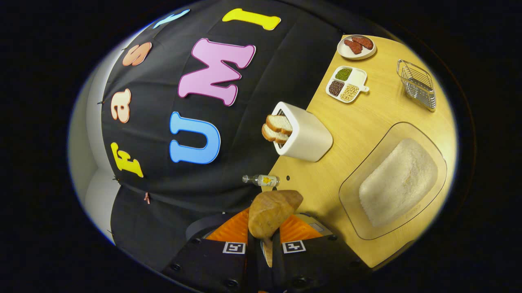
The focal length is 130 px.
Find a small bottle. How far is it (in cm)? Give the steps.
Pixel: (262, 180)
Edge pixels: (242, 179), (279, 181)
Size in pixels = sqrt((279 - 242)^2 + (181 - 179)^2) = 37 px
Actual size: about 19.2 cm
Distance from the camera = focal length * actual size / size in pixels = 130 * 19.2 / 37 = 67.5 cm
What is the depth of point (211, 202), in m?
0.91
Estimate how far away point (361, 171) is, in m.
0.26
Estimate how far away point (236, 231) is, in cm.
8.3
